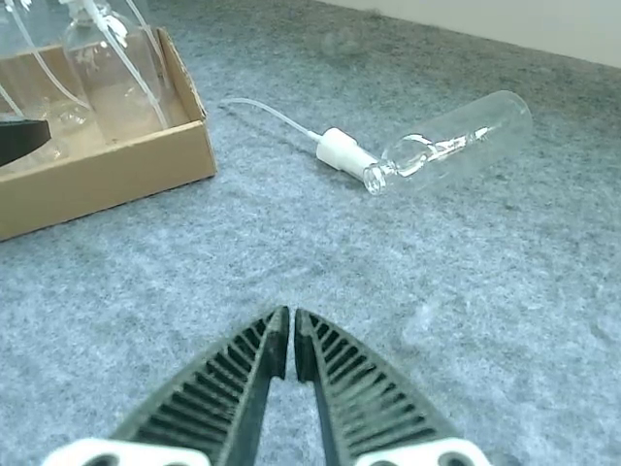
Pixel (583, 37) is 17 mm above the work surface.
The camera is 189 mm above the work surface.
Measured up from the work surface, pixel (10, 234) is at 0 mm.
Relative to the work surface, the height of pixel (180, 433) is 103 mm.
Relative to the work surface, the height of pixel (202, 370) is 96 mm.
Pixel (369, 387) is 97 mm above the work surface.
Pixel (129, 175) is 21 mm above the work surface.
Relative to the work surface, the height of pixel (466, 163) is 0 mm.
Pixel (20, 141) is 55 mm above the work surface.
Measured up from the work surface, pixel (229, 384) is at 95 mm.
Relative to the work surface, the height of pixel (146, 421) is 107 mm.
